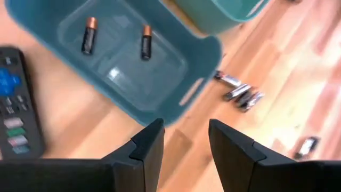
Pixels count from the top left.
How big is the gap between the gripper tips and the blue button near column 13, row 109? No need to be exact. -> Something like 205 mm.
